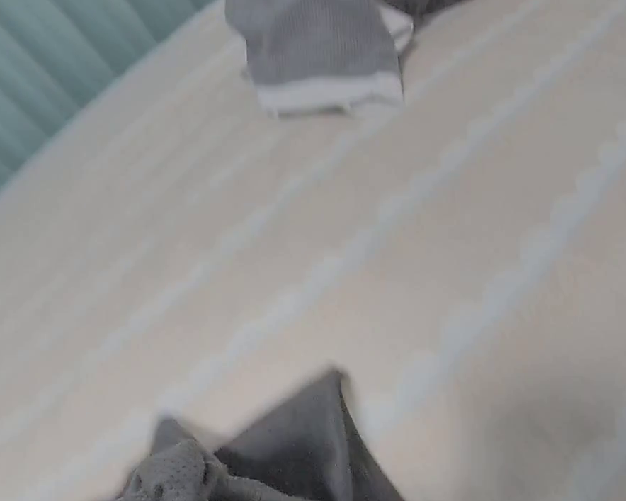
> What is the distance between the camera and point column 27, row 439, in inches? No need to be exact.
8 in
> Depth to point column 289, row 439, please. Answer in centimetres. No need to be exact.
14 cm
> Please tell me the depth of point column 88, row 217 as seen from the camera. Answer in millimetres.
391 mm
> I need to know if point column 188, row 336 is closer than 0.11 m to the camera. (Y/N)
N
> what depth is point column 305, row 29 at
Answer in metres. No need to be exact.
0.30 m
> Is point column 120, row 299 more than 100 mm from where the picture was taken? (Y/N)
Y
